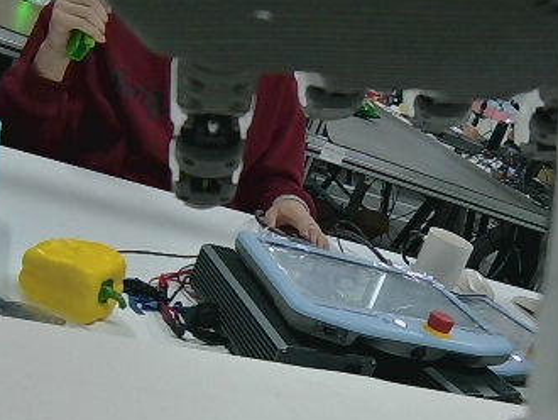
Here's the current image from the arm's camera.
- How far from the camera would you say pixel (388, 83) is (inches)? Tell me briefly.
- Around 4.5 inches.
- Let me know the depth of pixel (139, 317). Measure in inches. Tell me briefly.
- 33.3 inches or so.
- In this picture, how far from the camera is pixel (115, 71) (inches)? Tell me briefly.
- Somewhere near 57.5 inches.
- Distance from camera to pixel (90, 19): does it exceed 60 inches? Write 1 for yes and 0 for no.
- 0
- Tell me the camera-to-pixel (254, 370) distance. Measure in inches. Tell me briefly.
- It's 24.8 inches away.
